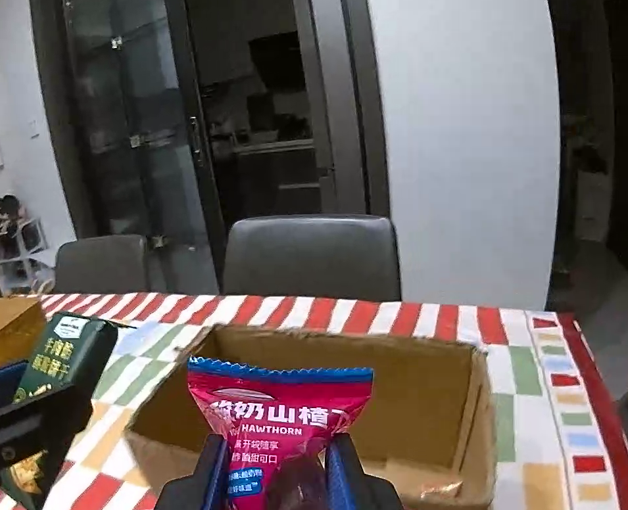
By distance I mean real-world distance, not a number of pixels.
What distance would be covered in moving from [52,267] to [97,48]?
1197mm

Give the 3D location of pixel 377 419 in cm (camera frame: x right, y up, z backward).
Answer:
(6.0, -14.5, -34.0)

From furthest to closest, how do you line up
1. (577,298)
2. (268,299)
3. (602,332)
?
(577,298)
(602,332)
(268,299)

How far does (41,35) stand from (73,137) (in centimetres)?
61.7

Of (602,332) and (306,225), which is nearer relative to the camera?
(306,225)

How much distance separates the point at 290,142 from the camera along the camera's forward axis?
3.48 meters

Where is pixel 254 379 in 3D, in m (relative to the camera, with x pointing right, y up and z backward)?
(-0.018, -0.037, -0.117)

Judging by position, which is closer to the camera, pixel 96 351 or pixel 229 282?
pixel 96 351

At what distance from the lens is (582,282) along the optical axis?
7.555 ft

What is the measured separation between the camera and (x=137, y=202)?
187.8 cm

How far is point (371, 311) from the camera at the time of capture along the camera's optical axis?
671 millimetres

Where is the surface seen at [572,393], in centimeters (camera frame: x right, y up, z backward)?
(33.8, -15.7, -42.4)

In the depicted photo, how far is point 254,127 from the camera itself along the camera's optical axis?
3826 mm

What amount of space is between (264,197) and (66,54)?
91.46 inches

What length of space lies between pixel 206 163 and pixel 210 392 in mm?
1661

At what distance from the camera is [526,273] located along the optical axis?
4.415 feet

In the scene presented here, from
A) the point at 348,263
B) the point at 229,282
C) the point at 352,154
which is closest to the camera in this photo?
the point at 348,263

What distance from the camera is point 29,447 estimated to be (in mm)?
91

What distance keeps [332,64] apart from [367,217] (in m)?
0.91

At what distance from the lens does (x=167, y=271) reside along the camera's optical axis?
2.00 m

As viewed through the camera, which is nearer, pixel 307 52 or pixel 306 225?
pixel 306 225

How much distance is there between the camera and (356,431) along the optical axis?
35.2 cm

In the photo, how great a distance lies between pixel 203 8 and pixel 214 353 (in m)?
3.97
